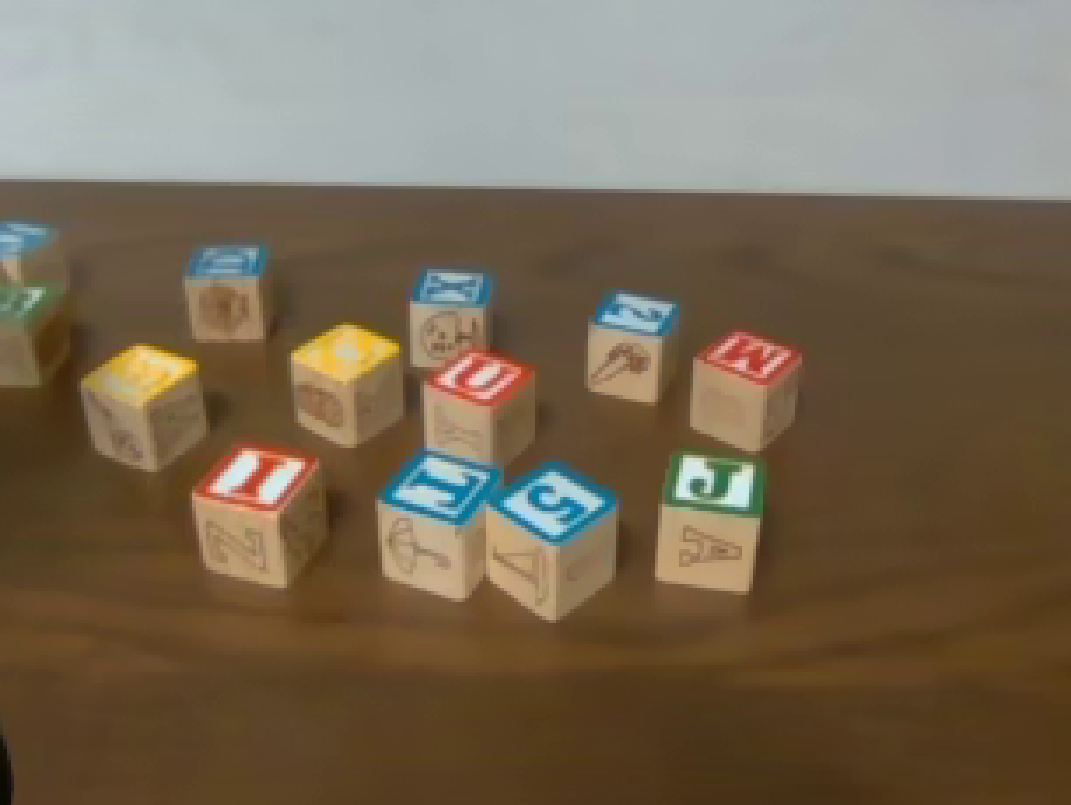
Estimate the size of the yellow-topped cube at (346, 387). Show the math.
Physical size: about 4.3 cm
Opposite edges: (346, 327), (346, 446)
Size in pixels = 446 - 327 = 119 px
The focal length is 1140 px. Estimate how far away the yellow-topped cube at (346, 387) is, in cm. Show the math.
Distance from the camera = focal length * physical size / size in pixels = 1140 * 4.3 / 119 = 41.2 cm
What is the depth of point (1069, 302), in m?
0.516
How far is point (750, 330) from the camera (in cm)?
49.0
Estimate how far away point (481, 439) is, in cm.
38.9
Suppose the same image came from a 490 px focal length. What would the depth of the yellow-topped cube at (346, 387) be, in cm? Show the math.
Distance from the camera = focal length * physical size / size in pixels = 490 * 4.3 / 119 = 17.7 cm
